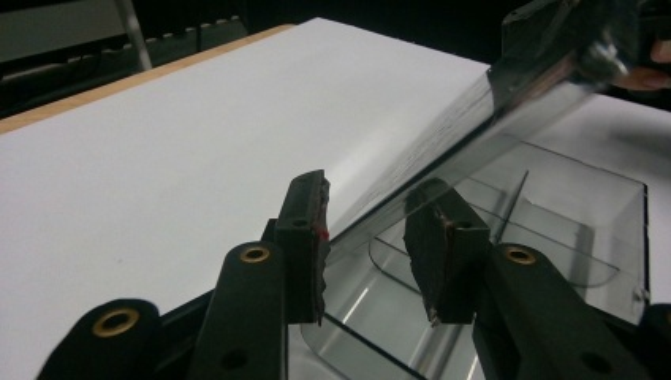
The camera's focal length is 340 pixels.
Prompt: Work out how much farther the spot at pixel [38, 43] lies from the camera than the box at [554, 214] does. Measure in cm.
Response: Approx. 112.6 cm.

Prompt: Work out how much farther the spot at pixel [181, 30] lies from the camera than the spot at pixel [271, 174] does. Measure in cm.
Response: Approx. 167.4 cm.

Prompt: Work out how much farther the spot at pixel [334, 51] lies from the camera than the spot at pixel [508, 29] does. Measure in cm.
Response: Approx. 24.9 cm.

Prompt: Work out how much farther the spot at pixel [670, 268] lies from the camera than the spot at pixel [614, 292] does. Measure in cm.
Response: Approx. 2.9 cm.

